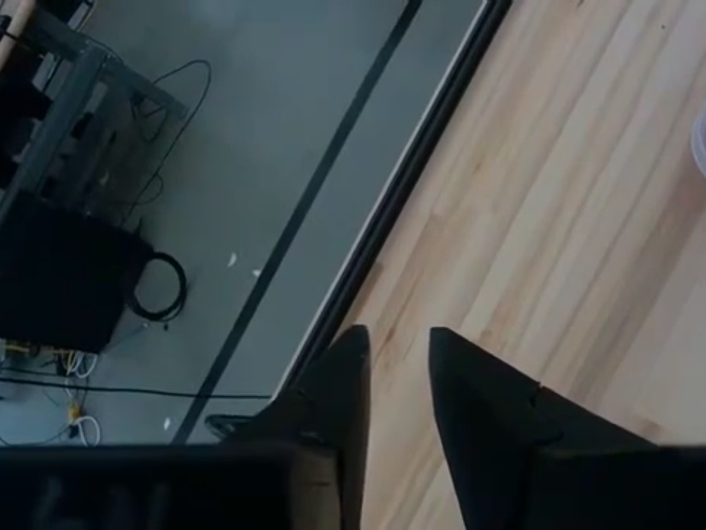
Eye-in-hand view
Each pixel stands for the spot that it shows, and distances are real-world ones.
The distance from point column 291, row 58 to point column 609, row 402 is 7.5 ft.
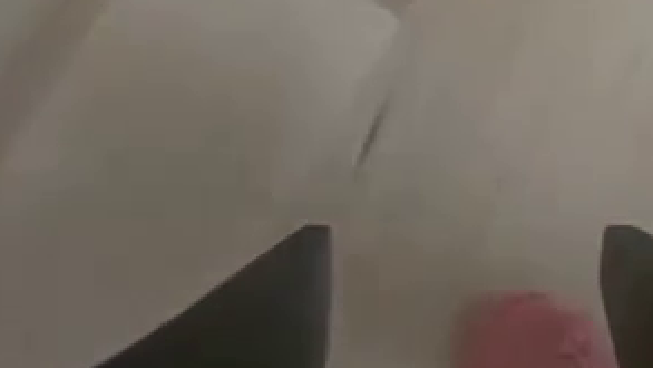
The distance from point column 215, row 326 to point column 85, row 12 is 0.2 ft.
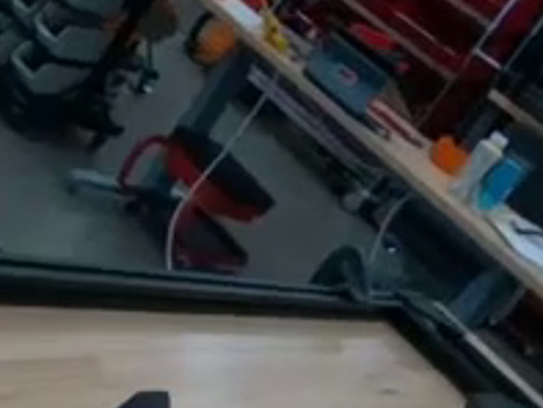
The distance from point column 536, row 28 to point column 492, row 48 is 0.8 ft.
